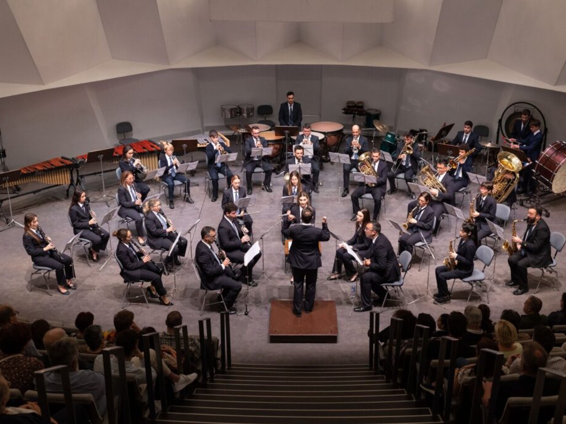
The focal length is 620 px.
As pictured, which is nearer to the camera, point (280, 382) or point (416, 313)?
point (280, 382)

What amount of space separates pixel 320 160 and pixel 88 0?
6.36m

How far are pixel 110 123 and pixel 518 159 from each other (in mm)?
9627

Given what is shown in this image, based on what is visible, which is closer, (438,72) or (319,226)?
(319,226)

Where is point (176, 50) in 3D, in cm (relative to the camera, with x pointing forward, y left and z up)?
(1543, 266, 402)

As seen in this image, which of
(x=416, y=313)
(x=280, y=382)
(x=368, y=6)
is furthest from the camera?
(x=368, y=6)

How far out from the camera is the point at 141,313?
9241 millimetres

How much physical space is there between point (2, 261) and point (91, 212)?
1.79 metres

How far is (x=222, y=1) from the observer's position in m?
14.3

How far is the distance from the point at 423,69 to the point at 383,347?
10037 mm

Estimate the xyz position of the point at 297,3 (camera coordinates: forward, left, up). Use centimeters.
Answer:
(1441, -33, 487)

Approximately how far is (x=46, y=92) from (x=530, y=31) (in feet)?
35.9

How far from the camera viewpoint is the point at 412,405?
19.5 feet

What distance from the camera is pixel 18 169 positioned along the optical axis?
13244 millimetres

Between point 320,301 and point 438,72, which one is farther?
point 438,72

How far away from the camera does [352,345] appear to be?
27.8 ft

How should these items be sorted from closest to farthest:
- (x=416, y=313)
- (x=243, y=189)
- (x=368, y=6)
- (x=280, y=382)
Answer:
(x=280, y=382) < (x=416, y=313) < (x=243, y=189) < (x=368, y=6)

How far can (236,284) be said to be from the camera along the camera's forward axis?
900cm

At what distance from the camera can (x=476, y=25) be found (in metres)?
14.6

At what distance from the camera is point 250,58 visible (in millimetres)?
16178

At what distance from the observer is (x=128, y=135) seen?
15.9 meters

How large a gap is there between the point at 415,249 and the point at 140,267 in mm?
4842

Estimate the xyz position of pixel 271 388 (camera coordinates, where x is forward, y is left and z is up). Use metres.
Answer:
(6.64, 0.12, -1.90)
